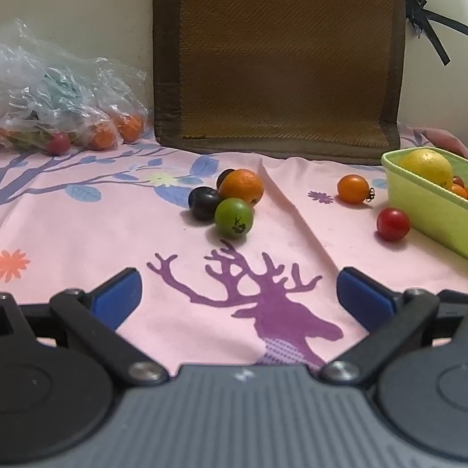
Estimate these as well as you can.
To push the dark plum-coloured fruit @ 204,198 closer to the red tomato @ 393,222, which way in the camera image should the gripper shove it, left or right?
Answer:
Right
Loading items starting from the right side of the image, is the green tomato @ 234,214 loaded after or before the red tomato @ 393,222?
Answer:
After
